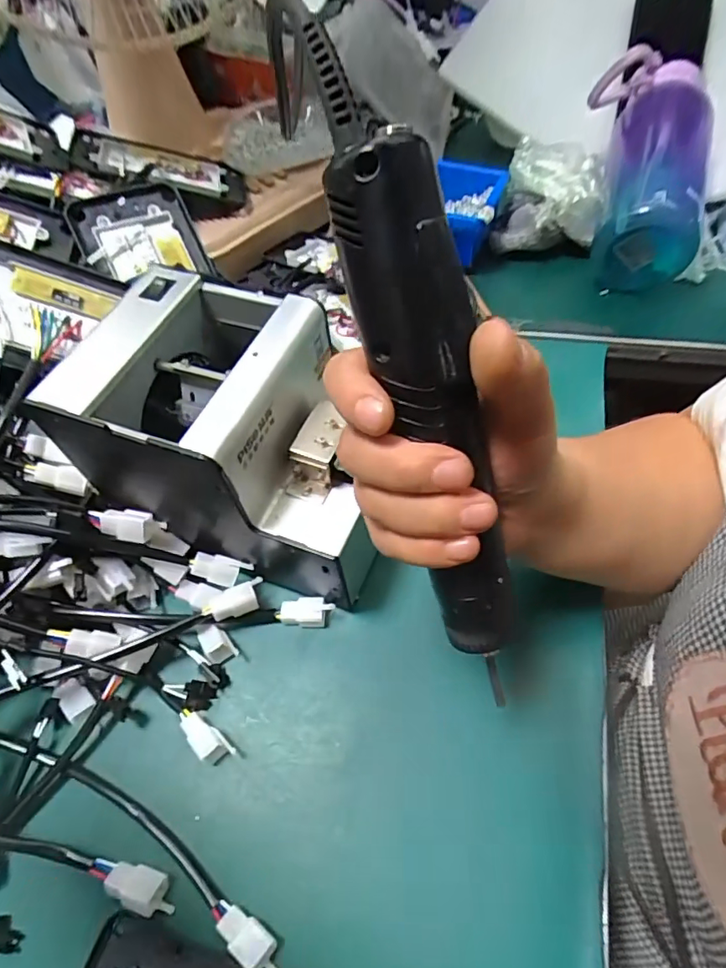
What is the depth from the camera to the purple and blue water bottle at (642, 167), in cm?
47.4
